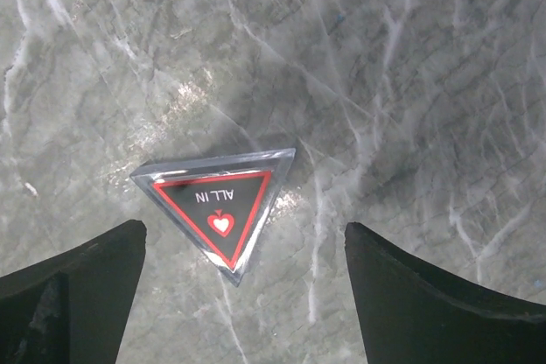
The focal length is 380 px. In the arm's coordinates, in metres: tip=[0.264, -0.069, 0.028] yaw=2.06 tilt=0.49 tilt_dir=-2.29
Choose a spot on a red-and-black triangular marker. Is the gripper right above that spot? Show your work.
Red-and-black triangular marker: pixel (215, 193)
Going straight down, the gripper lands at: (249, 212)
Offset right in the image ~ -0.015 m
Offset up in the image ~ 0.008 m
Image right, in the arm's axes = (cos(yaw), sin(yaw)) = (cos(2.06), sin(2.06)) = (-0.470, 0.883)
Image up, in the arm's axes = (-sin(yaw), cos(yaw)) = (-0.883, -0.470)
Move = offset right * image right + offset up * image up = -0.015 * (-0.470, 0.883) + 0.008 * (-0.883, -0.470) = (0.000, -0.017) m
Target = tip + move = (0.264, -0.069) + (0.000, -0.017) = (0.264, -0.086) m
Distance to move = sqrt(0.000**2 + (-0.017)**2) = 0.017 m
Lined up (within 0.02 m)? 0.017 < 0.02, so yes
